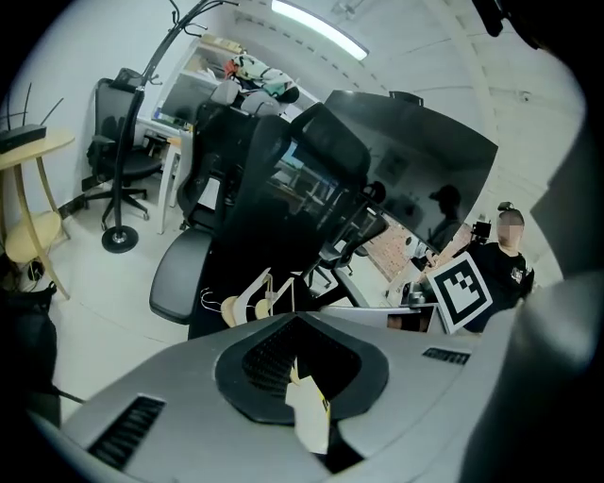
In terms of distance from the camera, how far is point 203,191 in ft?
2.140

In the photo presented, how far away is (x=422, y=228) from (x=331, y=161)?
0.547m

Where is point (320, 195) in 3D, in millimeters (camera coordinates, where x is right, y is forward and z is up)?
(89, 574, 174)

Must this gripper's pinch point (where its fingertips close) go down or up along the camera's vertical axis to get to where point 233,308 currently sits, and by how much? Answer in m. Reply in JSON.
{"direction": "down", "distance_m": 0.156}

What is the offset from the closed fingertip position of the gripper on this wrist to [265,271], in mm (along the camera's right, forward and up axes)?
(-148, 468, -89)

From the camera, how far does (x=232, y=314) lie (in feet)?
1.186

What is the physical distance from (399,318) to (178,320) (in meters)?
0.289

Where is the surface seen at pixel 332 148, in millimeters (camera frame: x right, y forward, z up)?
(127, 478, 336)

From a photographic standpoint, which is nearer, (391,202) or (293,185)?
(293,185)

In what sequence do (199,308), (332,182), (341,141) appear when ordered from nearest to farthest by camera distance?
(199,308)
(341,141)
(332,182)

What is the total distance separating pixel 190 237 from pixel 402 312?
40.6 cm

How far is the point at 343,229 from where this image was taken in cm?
100.7

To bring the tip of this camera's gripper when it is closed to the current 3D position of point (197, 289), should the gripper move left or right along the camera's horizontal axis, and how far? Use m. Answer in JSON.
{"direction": "left", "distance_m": 0.183}

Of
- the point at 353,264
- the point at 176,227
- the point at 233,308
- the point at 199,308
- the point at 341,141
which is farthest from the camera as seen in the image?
the point at 353,264

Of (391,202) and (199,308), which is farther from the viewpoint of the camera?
(391,202)

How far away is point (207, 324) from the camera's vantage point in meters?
0.302

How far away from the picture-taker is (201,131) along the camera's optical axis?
0.544 metres

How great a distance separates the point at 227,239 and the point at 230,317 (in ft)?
0.894

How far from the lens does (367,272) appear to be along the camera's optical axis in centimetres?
323.5

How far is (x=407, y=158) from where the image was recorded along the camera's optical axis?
1.996 ft

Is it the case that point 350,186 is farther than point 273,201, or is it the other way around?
point 350,186

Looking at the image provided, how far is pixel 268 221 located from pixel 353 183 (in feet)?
1.353

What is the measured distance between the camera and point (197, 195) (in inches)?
26.01

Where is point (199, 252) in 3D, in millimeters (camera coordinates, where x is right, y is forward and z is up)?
(-214, 270, -33)

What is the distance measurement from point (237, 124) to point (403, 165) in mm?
877

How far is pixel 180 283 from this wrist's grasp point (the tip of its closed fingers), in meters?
0.227

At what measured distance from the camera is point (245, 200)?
0.456 meters
